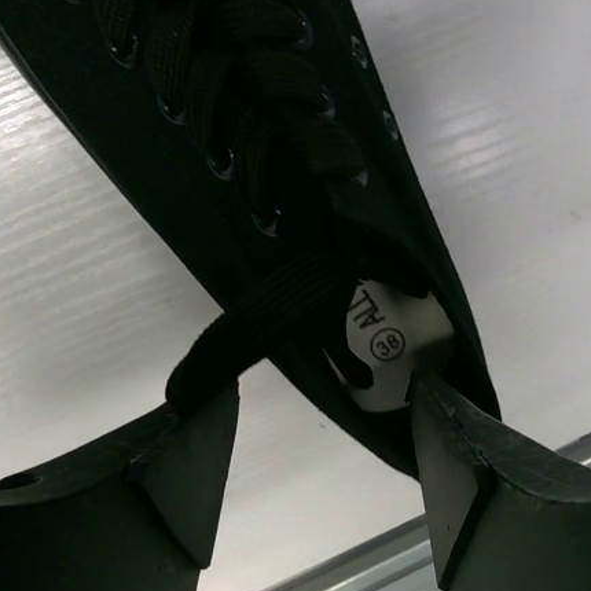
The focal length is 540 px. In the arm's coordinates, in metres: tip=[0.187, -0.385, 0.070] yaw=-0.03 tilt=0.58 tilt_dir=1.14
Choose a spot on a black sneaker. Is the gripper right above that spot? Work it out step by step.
Black sneaker: at (227, 103)
Spot straight below the gripper: (317, 370)
Gap right in the picture ≈ -0.020 m
Gap up in the picture ≈ 0.071 m
Picture right, in the arm's axes = (cos(yaw), sin(yaw)) = (cos(-0.03), sin(-0.03)) = (1.000, -0.030)
Picture up, in the arm's axes = (-sin(yaw), cos(yaw)) = (0.030, 1.000)
Move = gap right * picture right + gap up * picture up = -0.020 * (1.000, -0.030) + 0.071 * (0.030, 1.000) = (-0.018, 0.072) m
Target = tip + move = (0.187, -0.385) + (-0.018, 0.072) = (0.169, -0.313) m
Distance to move = sqrt((-0.018)^2 + 0.072^2) = 0.074 m
Lined up (within 0.02 m)? 0.074 >= 0.02, so no
